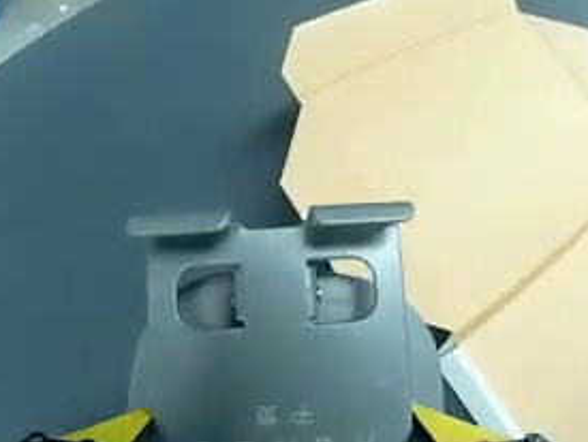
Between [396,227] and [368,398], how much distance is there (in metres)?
0.042

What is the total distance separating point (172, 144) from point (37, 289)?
136 millimetres

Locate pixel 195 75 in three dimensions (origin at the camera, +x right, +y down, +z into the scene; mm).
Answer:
(-75, -113, 330)

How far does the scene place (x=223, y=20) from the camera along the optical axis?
0.359m

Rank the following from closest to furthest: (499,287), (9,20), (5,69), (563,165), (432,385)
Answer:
(432,385)
(499,287)
(563,165)
(5,69)
(9,20)

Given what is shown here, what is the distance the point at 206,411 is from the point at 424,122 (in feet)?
0.630

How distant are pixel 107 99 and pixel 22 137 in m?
0.079

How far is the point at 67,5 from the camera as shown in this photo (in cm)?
153.8

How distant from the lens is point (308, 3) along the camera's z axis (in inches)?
14.39

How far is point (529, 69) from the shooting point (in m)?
0.254

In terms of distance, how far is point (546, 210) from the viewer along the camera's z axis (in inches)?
9.02

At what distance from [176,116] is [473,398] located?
0.266 meters

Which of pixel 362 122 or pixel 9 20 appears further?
pixel 9 20

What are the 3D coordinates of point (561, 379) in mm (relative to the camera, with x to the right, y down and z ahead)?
(165, 94, 228)

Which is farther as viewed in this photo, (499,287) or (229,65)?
(229,65)

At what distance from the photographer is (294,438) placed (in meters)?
0.095

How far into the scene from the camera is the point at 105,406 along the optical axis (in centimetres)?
22.9

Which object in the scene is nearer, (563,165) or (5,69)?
(563,165)

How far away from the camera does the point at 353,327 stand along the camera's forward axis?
0.102 meters

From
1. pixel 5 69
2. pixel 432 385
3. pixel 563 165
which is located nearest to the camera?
pixel 432 385

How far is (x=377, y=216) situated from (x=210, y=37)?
0.304 m

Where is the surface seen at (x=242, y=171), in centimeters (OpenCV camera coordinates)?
(-3.3, -3.2, 29.2)

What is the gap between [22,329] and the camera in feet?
0.815
